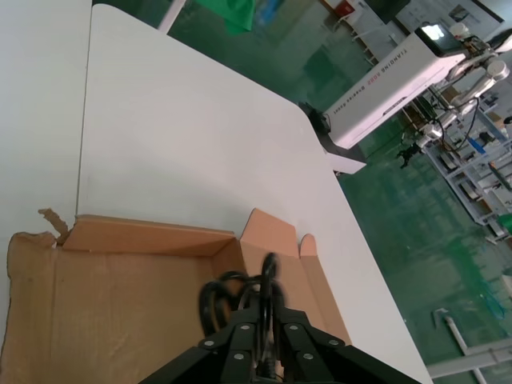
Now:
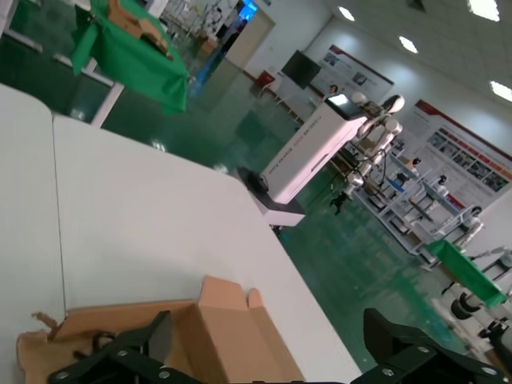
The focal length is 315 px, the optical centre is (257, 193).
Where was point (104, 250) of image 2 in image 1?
[136, 159]
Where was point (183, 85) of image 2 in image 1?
[251, 0]
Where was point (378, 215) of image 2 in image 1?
[446, 176]
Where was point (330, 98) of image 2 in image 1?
[423, 28]
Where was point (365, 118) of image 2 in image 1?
[462, 56]
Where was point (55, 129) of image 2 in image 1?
[94, 15]
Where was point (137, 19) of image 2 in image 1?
out of view
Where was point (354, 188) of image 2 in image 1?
[428, 141]
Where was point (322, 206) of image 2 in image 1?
[385, 158]
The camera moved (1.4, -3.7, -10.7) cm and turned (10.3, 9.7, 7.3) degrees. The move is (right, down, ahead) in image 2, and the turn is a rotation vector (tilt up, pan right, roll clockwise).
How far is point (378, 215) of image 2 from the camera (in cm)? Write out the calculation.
Match in image 1: (446, 176)
Lens distortion: small
Without the rotation = (446, 176) rotated by (-10.3, -9.7, -7.3) degrees = (380, 213)
Disparity in x = 380 - 378 = 2 px, too small to triangulate
Depth ~ 477.5 cm
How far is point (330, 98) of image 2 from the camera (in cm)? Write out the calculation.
Match in image 1: (423, 28)
Lens distortion: small
Without the rotation = (423, 28) rotated by (-10.3, -9.7, -7.3) degrees = (335, 89)
Disparity in y = 89 - 98 = -9 px, too small to triangulate
Depth ~ 209.6 cm
